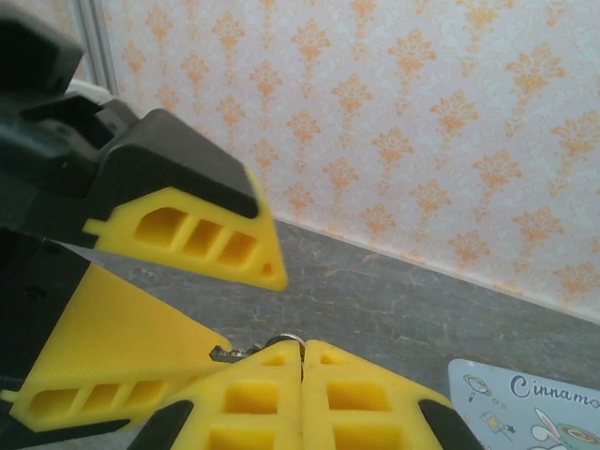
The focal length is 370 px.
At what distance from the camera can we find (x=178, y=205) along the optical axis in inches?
3.26

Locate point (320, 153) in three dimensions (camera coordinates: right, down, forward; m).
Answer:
(0.026, -0.110, 0.589)

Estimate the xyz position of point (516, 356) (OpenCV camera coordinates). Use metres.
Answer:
(0.245, 0.156, 0.420)

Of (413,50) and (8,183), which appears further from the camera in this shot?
(413,50)

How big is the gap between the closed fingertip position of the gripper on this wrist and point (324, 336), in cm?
35.1

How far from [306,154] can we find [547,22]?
1.145 ft

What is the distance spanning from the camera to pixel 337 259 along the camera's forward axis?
0.556 meters

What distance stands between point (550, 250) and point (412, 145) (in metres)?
0.237

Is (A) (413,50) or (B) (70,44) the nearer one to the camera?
(B) (70,44)

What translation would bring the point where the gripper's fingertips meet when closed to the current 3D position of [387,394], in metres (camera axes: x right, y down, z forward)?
(0.015, -0.003, -0.026)

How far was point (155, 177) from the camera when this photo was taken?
0.077 m

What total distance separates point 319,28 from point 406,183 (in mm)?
251

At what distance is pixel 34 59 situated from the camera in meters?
0.080

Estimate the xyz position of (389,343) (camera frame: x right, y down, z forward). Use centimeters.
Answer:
(10.0, 14.2, 42.6)

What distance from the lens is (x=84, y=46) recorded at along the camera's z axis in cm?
66.3

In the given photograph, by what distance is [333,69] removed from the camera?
0.522 m

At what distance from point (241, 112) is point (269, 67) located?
0.311 ft

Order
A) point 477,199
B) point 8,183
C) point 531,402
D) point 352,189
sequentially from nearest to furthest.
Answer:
point 8,183 < point 531,402 < point 477,199 < point 352,189

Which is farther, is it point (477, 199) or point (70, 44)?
point (477, 199)

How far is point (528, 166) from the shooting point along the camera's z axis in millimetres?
464

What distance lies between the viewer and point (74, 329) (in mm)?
103

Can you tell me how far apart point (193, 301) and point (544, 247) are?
1.559 ft

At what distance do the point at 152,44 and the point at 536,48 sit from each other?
59.1 centimetres

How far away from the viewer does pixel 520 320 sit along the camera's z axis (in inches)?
18.55

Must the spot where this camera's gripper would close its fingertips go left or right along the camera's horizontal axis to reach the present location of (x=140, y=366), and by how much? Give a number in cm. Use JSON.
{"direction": "left", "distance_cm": 4.7}

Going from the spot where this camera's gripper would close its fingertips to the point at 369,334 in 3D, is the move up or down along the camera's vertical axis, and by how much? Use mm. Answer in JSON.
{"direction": "down", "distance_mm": 99}

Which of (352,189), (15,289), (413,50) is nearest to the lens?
(15,289)
